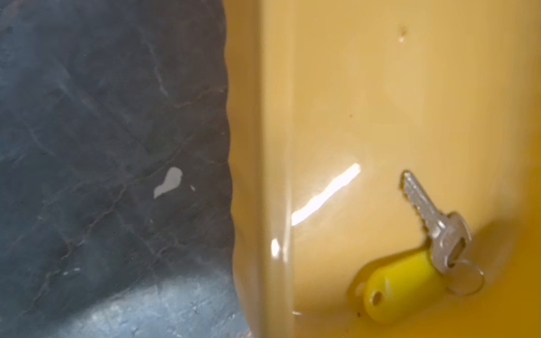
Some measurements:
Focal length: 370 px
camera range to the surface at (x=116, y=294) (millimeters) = 123
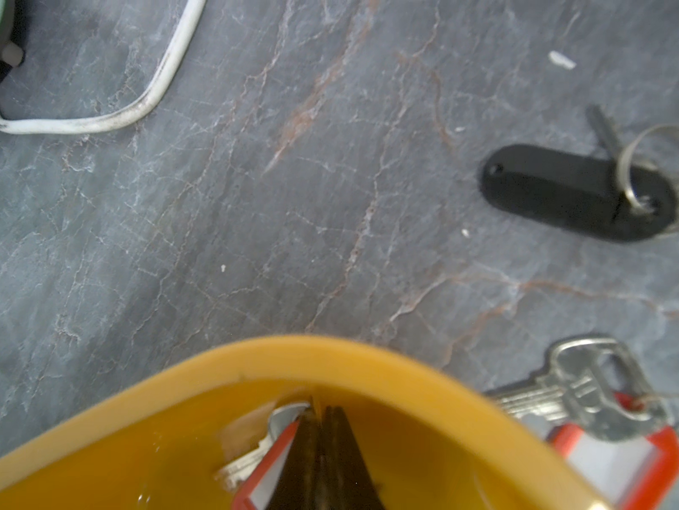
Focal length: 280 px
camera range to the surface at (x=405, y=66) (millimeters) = 115
